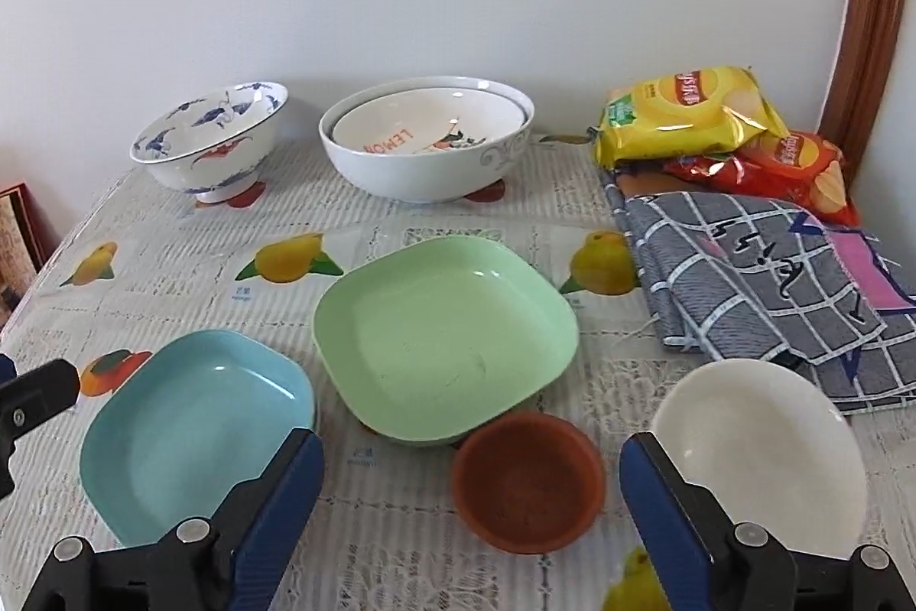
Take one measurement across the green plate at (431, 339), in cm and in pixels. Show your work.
Real size ≈ 14.4 cm
Edges: (338, 390), (542, 279)
Size in pixels = √((542 - 338)² + (390 - 279)²) = 232 px
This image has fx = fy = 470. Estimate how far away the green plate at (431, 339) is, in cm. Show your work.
Distance from the camera = focal length · real size / size in pixels = 470 · 14.4 / 232 = 29.2 cm
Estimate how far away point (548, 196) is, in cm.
41.1
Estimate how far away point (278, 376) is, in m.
0.25
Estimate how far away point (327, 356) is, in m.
0.27
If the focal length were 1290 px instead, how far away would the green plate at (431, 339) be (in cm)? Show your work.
Distance from the camera = focal length · real size / size in pixels = 1290 · 14.4 / 232 = 80.1 cm
